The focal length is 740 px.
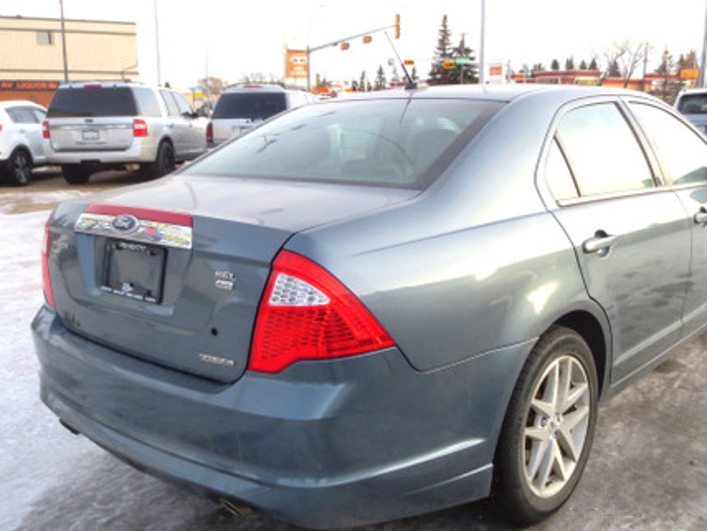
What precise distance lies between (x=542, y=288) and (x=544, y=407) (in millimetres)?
450

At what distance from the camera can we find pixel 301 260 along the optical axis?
2.03m

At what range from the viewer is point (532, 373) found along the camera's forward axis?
2.48 m

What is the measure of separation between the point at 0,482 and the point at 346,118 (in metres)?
2.09

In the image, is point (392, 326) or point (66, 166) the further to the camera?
point (66, 166)

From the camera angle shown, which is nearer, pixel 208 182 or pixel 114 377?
pixel 114 377

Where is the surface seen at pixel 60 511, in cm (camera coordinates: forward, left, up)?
(283, 110, -93)

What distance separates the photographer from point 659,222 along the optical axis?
330 cm

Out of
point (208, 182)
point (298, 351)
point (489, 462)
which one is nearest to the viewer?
point (298, 351)

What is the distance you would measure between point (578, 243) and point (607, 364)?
0.57 metres

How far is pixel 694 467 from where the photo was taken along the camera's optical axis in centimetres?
307

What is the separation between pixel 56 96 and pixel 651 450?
1265 centimetres

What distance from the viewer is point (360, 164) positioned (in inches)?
112

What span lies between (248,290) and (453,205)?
2.40ft

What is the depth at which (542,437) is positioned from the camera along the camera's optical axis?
263 cm

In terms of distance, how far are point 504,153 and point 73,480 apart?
2.16 m

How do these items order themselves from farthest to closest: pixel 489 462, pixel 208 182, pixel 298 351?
pixel 208 182
pixel 489 462
pixel 298 351

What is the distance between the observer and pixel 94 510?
9.29 feet

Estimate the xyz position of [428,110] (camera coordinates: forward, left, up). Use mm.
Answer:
(3099, -316, 652)

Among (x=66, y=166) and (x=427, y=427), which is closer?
(x=427, y=427)

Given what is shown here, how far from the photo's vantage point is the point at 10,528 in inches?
107

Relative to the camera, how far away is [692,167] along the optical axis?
3920 millimetres

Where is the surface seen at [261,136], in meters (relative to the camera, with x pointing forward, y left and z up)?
(3.51, 0.43, 0.61)
